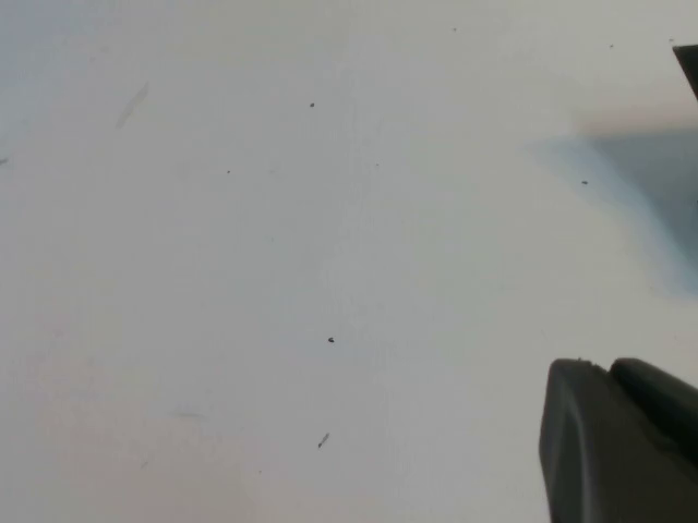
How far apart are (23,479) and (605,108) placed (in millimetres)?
392

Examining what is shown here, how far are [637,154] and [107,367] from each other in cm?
31.8

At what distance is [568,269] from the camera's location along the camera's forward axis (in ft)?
1.090

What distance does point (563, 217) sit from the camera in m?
0.360

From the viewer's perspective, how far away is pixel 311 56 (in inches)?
21.30

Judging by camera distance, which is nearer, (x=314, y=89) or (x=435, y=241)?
(x=435, y=241)

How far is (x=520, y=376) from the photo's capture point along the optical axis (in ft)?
0.958

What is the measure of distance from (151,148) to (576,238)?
0.296 m

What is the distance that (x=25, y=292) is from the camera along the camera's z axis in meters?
0.379

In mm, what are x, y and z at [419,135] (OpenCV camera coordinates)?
(49, -89, 437)

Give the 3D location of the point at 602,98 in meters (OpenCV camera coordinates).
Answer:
(0.169, -0.113, 0.437)

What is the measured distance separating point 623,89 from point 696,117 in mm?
52

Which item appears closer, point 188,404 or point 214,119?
point 188,404

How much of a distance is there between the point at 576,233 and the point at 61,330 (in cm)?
27.8

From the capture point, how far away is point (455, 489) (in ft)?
0.852

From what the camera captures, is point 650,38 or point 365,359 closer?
point 365,359

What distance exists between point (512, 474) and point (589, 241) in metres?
0.141

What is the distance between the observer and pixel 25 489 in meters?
0.288

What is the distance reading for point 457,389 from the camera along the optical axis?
0.958 ft

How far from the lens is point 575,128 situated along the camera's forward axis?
1.370ft

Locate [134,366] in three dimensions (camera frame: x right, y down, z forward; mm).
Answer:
(-104, 48, 328)
